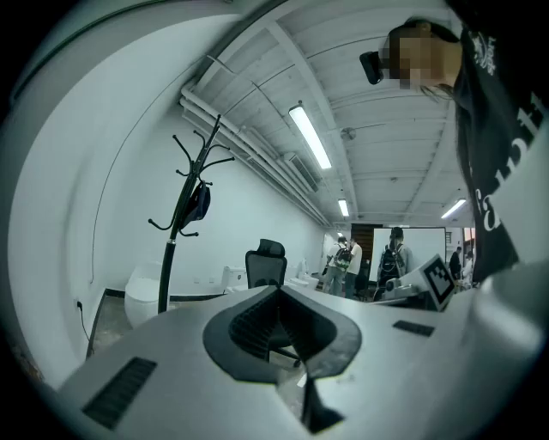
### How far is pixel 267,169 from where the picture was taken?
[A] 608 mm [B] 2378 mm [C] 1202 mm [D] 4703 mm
[B]

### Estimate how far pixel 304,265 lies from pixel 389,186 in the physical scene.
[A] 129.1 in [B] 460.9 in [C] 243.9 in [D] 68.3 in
[A]

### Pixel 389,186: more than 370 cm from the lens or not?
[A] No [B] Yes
[A]

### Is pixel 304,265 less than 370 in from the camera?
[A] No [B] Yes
[B]

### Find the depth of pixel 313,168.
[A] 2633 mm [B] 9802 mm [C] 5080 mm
[A]

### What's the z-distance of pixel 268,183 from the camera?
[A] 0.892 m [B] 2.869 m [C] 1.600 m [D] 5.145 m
[B]

